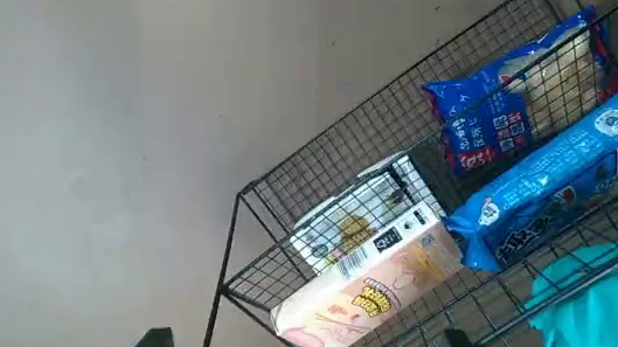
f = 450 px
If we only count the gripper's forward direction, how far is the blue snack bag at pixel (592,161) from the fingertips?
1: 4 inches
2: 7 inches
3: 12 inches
2: 7 inches
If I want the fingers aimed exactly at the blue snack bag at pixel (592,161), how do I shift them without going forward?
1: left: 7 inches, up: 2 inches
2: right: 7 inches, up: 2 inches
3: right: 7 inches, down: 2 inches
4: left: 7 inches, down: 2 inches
2: right: 7 inches, up: 2 inches
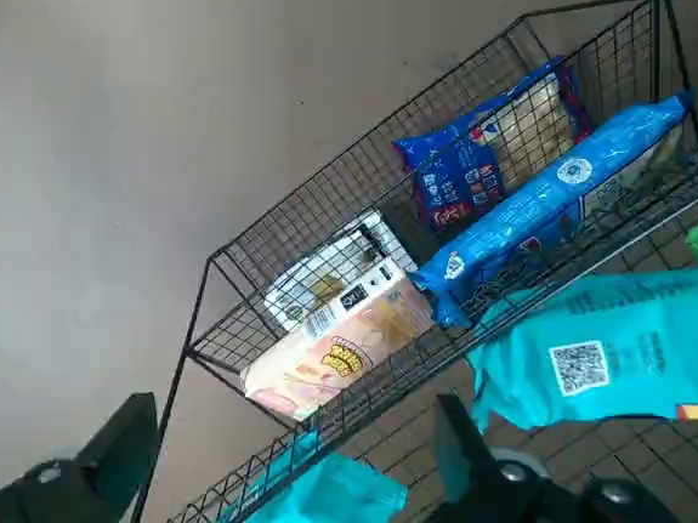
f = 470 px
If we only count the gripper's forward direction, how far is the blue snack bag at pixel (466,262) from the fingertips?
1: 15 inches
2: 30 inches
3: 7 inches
3: 7 inches
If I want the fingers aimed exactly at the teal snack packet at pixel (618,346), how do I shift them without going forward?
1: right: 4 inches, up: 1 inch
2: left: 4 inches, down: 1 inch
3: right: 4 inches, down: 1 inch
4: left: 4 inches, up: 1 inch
1: right: 4 inches, up: 1 inch
